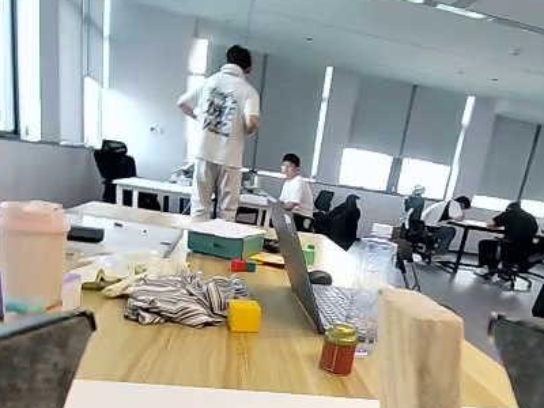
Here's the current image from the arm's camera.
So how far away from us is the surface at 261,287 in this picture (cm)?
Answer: Roughly 87.6 centimetres.
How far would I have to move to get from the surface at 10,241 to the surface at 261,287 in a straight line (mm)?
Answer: Roughly 476 millimetres.
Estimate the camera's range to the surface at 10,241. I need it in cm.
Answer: Roughly 55.0 centimetres.
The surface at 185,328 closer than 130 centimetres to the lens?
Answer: Yes.
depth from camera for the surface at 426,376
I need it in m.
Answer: Roughly 0.132 metres.
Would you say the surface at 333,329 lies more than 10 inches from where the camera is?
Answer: Yes.
